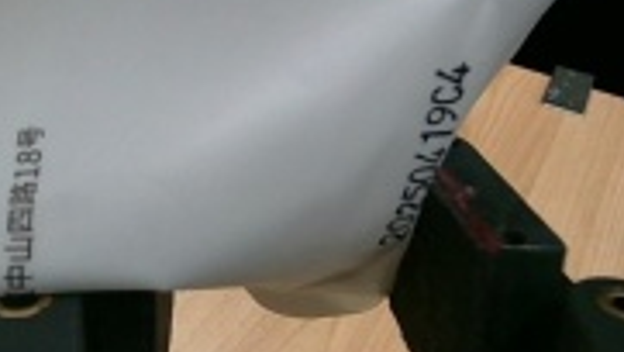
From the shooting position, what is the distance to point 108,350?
2.83 inches

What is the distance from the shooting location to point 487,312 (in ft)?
0.243

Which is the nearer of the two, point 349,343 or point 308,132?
point 308,132

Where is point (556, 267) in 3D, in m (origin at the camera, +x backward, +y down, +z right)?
(-0.074, 0.008, 0.023)

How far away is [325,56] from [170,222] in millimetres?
19

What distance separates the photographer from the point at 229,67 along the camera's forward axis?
6.4 cm

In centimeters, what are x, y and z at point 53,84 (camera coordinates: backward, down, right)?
(-6.3, -0.8, -2.3)

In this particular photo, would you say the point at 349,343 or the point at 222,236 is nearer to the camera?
the point at 222,236

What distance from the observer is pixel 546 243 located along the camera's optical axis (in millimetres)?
74

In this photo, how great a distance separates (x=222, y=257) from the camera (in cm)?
6.7

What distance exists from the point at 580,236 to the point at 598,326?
0.835 ft

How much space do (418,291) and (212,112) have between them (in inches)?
1.42

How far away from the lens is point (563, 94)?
41.0cm

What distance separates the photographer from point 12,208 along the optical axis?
0.061 meters

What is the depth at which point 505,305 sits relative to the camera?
74 millimetres

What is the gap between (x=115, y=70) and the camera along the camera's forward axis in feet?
0.209

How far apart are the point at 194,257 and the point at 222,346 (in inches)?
6.94

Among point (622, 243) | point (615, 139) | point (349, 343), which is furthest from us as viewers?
point (615, 139)

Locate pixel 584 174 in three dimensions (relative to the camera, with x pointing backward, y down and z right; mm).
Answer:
(-350, -1, 118)

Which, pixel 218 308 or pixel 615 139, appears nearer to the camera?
pixel 218 308

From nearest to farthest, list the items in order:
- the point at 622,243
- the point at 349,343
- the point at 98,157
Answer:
the point at 98,157
the point at 349,343
the point at 622,243

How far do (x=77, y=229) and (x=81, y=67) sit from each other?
1.4 centimetres
